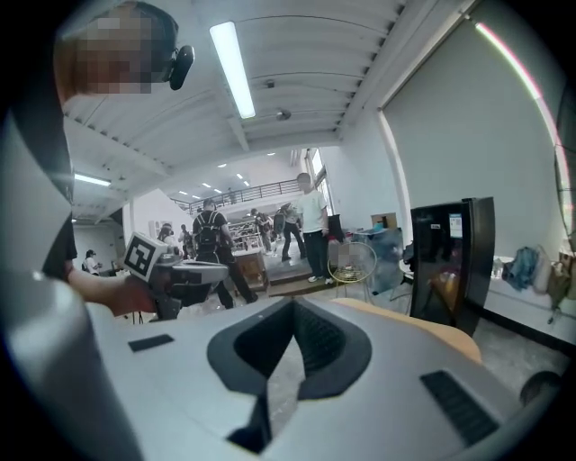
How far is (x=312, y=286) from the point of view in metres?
2.038

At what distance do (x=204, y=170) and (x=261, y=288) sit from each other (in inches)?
107.77

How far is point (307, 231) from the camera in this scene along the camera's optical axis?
2074 millimetres

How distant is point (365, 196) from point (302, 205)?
121.4 centimetres

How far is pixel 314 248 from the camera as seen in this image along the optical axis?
2.094 metres

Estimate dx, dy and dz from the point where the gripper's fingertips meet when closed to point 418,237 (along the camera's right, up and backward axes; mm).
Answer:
(760, 1, -540)

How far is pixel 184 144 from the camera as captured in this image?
6.140ft

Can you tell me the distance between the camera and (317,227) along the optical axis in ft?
6.536

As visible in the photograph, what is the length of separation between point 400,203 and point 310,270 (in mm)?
1846

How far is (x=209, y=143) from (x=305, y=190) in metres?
2.083

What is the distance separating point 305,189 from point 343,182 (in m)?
1.496

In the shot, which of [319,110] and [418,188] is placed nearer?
[418,188]

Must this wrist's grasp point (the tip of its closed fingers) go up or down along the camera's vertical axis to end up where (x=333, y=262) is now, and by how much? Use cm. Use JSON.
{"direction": "down", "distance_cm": 53.3}

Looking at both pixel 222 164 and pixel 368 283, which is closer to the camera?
pixel 368 283

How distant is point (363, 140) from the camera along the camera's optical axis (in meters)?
1.938

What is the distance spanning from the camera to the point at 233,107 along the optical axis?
1.345 metres

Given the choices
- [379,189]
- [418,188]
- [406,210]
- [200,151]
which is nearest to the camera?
[418,188]

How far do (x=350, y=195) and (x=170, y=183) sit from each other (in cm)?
421.6

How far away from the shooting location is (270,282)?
7.858ft

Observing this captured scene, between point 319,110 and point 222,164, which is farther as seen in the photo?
point 222,164

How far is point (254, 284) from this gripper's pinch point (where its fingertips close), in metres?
2.530

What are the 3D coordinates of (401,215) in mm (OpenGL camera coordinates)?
(1435, 172, -1523)

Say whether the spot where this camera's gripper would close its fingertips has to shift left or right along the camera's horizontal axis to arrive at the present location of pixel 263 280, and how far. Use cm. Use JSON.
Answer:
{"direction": "left", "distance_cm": 55.0}

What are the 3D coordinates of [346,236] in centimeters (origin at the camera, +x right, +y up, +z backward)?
(106.2, -15.7, -264.7)

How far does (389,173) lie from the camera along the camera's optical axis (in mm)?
1586

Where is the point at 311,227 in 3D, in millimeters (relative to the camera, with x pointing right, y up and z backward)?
(276, 19, -2025)

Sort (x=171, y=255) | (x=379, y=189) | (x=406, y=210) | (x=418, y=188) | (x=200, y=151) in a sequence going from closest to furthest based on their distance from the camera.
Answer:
(x=171, y=255) < (x=418, y=188) < (x=406, y=210) < (x=379, y=189) < (x=200, y=151)
